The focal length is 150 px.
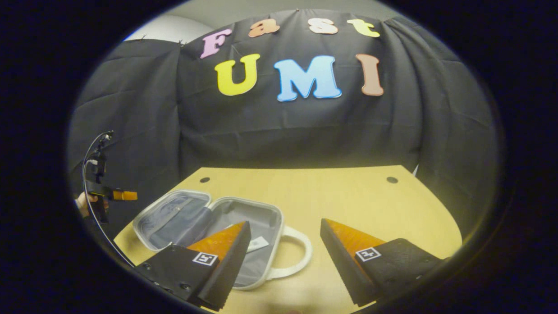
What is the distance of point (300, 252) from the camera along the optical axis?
26.2 cm

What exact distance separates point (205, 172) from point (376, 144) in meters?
0.987

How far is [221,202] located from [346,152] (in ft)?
2.190

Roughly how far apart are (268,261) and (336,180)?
17.09 inches

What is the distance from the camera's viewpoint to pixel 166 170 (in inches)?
33.21

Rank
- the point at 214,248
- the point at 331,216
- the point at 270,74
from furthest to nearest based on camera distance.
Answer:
the point at 270,74
the point at 331,216
the point at 214,248

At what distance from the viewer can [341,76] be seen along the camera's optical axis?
23.48 inches

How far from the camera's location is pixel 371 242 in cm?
7.6

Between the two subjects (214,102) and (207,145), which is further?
(207,145)

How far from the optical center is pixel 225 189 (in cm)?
55.6

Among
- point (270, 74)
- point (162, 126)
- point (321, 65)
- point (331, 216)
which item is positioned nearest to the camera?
point (331, 216)

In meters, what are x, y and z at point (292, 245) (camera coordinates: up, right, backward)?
(-0.243, 0.032, -0.286)

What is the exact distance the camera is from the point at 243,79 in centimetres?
72.8

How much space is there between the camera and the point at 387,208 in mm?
326

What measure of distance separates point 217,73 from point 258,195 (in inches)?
35.12

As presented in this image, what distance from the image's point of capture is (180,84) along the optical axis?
2.521 ft

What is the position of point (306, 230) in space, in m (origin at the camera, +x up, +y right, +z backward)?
(-0.219, 0.072, -0.327)

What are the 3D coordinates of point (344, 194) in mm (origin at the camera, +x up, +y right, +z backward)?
(-147, 224, -443)

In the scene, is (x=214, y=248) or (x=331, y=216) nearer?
(x=214, y=248)

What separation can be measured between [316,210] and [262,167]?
532mm

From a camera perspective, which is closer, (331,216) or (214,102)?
(331,216)

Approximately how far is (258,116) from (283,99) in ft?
0.578

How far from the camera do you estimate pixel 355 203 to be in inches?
15.29
